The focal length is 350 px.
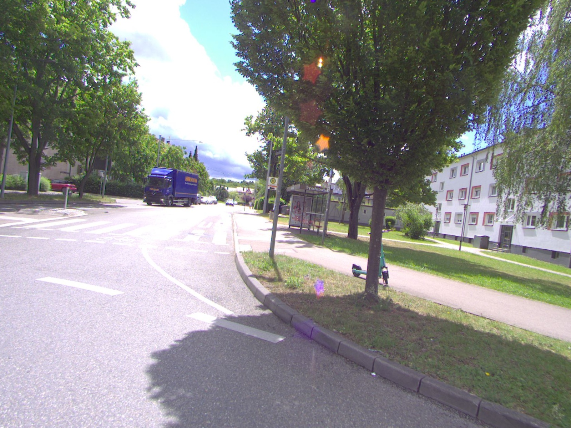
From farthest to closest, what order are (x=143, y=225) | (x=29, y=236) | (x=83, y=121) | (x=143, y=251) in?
(x=83, y=121) → (x=143, y=225) → (x=29, y=236) → (x=143, y=251)

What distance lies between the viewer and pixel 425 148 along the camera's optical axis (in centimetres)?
483

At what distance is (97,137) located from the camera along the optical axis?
30.6 meters

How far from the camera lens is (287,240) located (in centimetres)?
1468

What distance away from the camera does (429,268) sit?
1110 cm

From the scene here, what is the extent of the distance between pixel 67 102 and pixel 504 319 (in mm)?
29653

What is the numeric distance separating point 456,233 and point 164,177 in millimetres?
33401

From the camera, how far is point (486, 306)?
22.5 feet

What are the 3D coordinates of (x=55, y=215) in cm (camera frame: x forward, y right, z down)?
(1623, -1015, 9)

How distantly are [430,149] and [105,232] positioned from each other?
11217 millimetres

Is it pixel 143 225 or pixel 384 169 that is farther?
pixel 143 225

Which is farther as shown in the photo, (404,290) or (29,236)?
(29,236)

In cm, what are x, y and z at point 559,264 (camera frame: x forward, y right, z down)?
(2341, 1914, 339)

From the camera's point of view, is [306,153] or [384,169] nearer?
[384,169]

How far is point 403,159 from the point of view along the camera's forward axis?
5052 mm

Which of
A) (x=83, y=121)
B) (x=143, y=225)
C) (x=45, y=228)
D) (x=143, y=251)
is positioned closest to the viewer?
(x=143, y=251)

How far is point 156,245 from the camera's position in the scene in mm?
10756

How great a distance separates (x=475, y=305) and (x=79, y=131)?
2635 cm

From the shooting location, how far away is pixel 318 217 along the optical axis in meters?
22.4

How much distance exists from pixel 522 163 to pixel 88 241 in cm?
1529

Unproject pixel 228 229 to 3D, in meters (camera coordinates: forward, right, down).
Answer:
(18.45, -2.94, 0.80)

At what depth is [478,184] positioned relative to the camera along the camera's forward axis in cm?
3679

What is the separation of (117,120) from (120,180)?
2777 centimetres
